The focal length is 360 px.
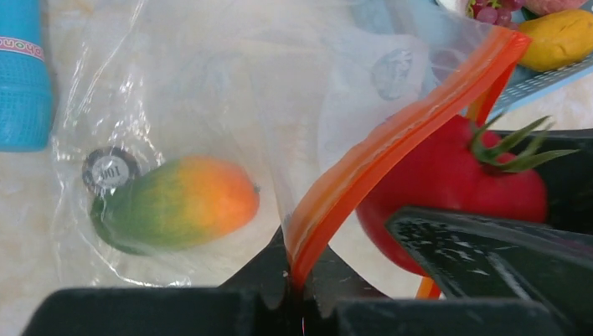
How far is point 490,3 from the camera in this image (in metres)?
0.36

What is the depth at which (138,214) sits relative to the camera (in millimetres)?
253

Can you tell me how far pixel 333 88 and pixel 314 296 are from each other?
0.29 m

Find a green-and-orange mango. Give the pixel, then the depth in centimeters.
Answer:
(177, 204), 24.7 centimeters

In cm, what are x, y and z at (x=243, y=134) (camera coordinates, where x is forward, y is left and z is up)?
(31.6, 4.6, 2.9)

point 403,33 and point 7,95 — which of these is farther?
point 403,33

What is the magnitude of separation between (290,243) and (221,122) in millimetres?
221

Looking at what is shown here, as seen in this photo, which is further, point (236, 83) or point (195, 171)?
point (236, 83)

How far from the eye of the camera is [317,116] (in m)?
0.34

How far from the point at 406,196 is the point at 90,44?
0.884ft

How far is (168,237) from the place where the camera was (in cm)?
25.3

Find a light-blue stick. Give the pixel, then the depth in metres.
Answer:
(11, 69), 0.232 metres

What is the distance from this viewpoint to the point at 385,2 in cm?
34.8

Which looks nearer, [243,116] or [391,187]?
[391,187]

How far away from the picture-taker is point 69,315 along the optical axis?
0.03 m

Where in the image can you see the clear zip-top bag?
(190,87)

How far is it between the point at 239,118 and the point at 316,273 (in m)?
0.24

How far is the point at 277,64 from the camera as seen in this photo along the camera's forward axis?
1.074 ft

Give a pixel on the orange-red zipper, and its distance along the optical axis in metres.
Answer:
[407,120], 0.117 metres

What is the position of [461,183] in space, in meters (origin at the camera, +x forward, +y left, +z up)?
(0.131, -0.061, -0.006)

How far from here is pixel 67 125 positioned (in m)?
0.28
